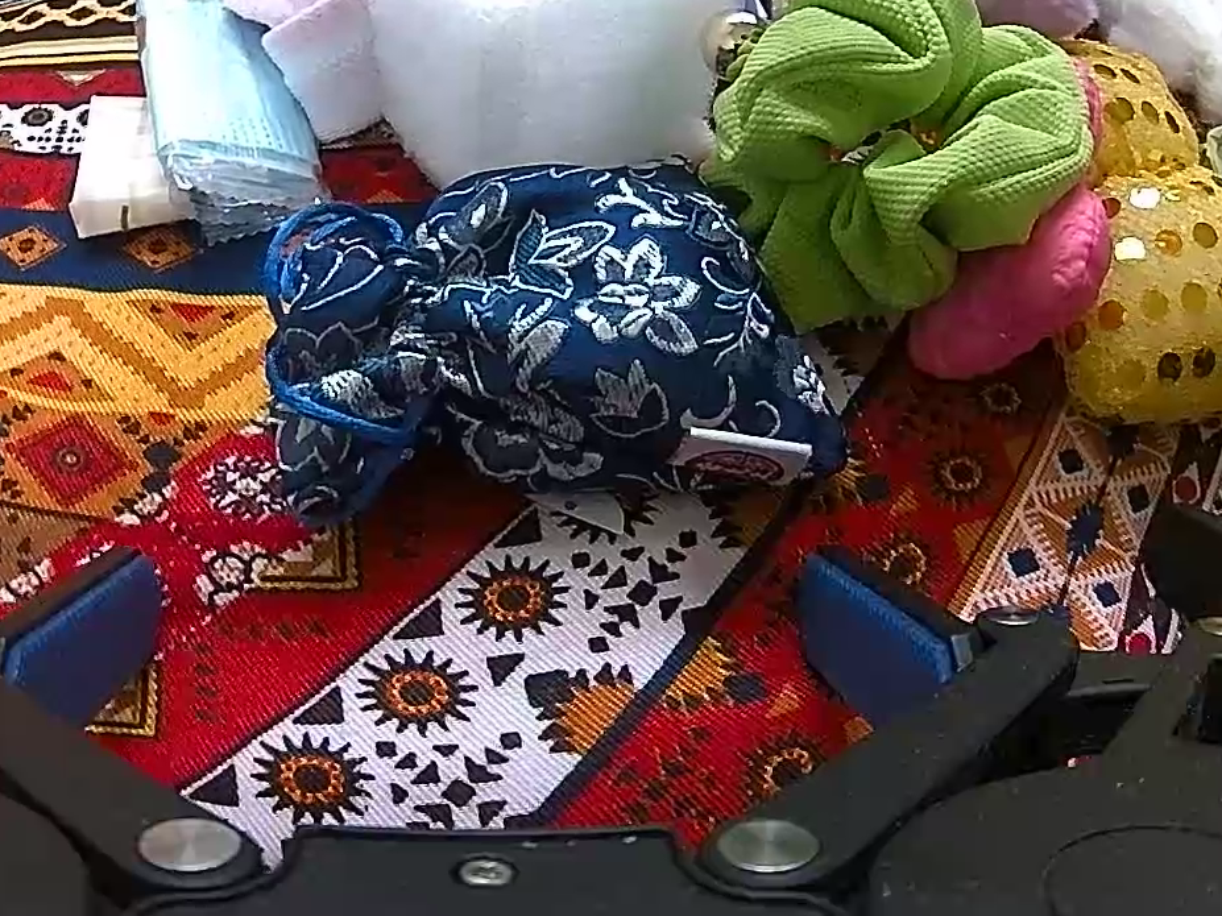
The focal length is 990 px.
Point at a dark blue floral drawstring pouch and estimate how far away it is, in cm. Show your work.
Location: (574, 327)
Endpoints: (267, 360), (775, 311)
Apparent span = sqrt((775 - 267)**2 + (360 - 311)**2) = 510 px
Physical span ~ 8.3 cm
Distance = focal length * physical span / apparent span = 990 * 8.3 / 510 = 16.1 cm
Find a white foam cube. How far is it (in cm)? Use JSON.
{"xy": [538, 23], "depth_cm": 16.8}
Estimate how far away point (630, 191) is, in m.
0.167
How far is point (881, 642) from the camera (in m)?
0.109
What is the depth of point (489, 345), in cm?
14.7
